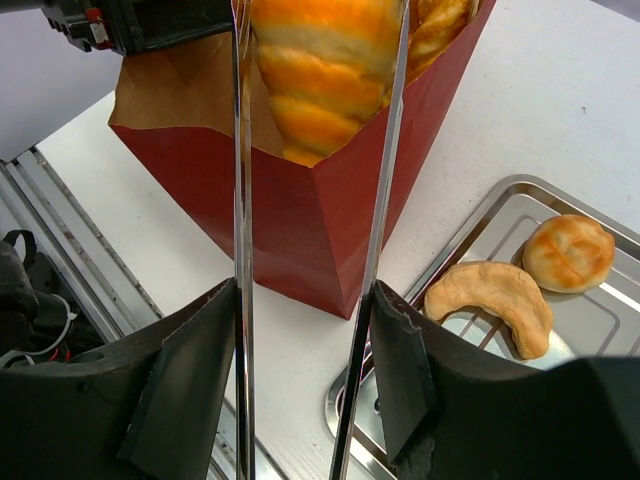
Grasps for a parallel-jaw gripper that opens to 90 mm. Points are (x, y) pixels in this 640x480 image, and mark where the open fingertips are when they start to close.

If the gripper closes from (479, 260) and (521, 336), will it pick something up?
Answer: No

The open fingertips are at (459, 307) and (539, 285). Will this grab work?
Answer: No

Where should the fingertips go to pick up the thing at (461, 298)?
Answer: [[482, 335], [506, 255]]

